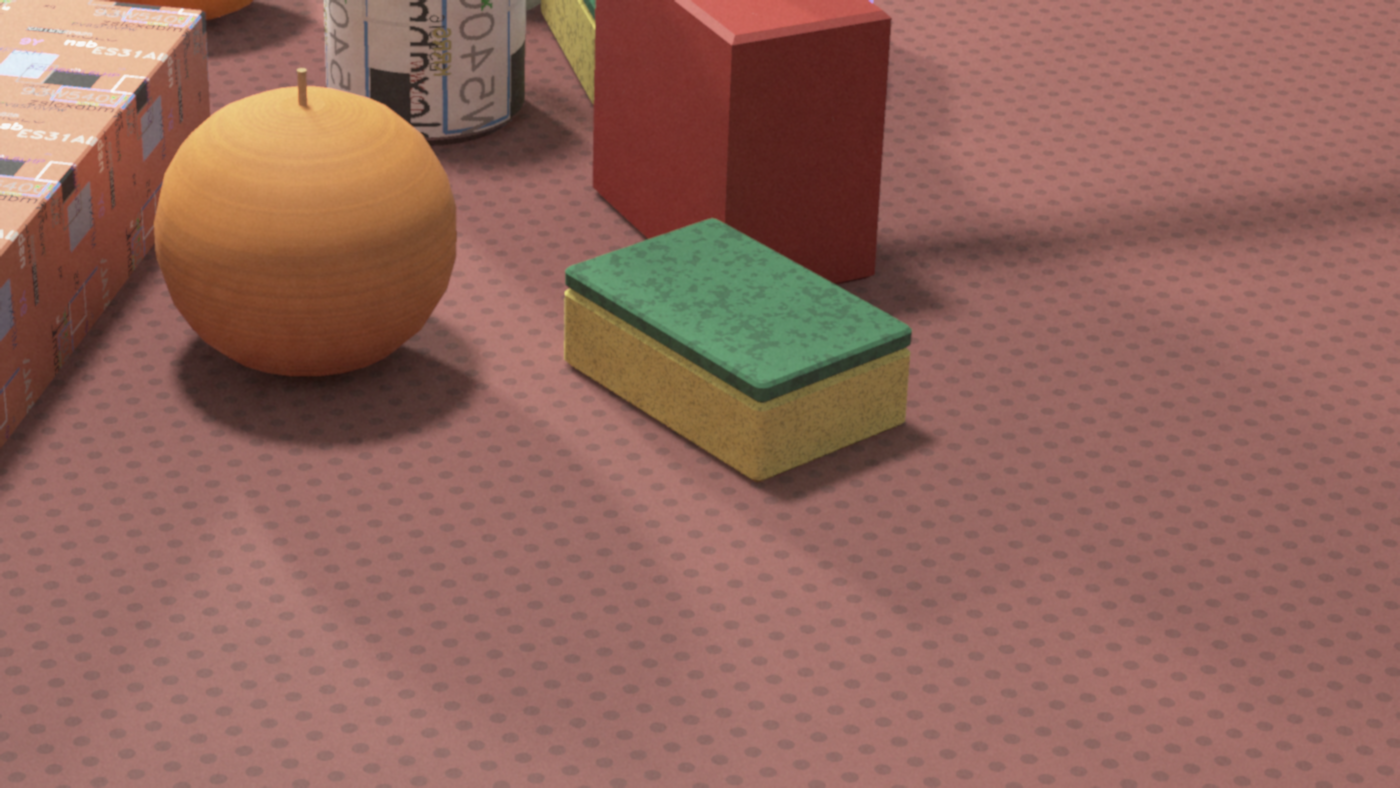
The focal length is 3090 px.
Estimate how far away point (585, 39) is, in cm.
104.0
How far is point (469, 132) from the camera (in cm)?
100.8
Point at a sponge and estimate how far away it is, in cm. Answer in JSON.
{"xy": [737, 347], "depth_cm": 83.0}
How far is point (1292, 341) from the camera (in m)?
0.910
